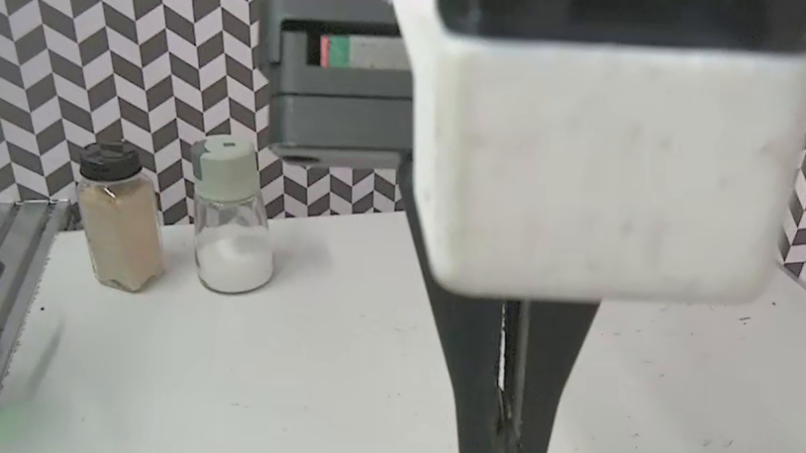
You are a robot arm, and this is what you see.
The camera is staying still. Which way should the white-powder jar at pixel 235,217 move so it's centred from side to side in the photo? Right.
Along the camera's axes, how far is it from the white-powder jar at pixel 235,217 to the tan-powder jar at pixel 121,222 in each of left/right, up/down and forward/back? Use centimetres. Roughly is fine. Left by 9 centimetres, down by 0 centimetres, back by 1 centimetre.
